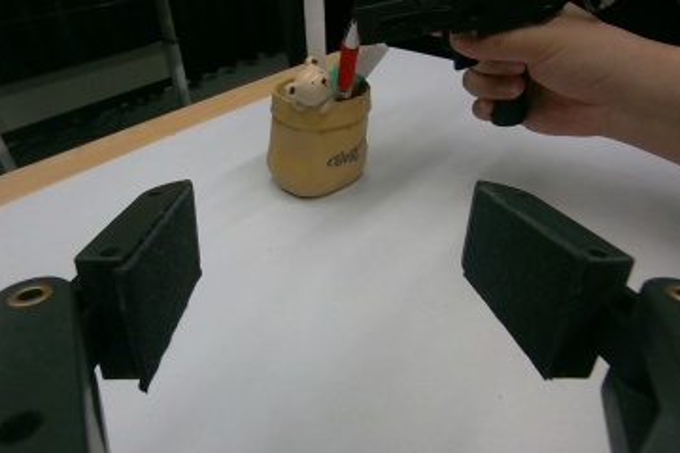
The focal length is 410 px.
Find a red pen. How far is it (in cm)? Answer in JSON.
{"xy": [350, 46], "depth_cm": 25.2}
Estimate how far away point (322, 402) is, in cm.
20.0
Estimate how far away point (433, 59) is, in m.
0.60
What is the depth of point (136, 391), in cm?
20.8
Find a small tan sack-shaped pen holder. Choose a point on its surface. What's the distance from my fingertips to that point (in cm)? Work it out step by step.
Where the fingertips would meet: at (321, 209), depth ≈ 10.8 cm
Small tan sack-shaped pen holder: at (320, 146), depth ≈ 30.5 cm
Forward = object depth - fingertip depth = 30.5 - 10.8 = 19.7 cm
Right of the fingertips ≈ 0.7 cm
Down from the fingertips ≈ -5.6 cm
Straight-line distance = √(forward² + right² + down²) = √(19.7² + 0.7² + (-5.6)²) = 20.5 cm
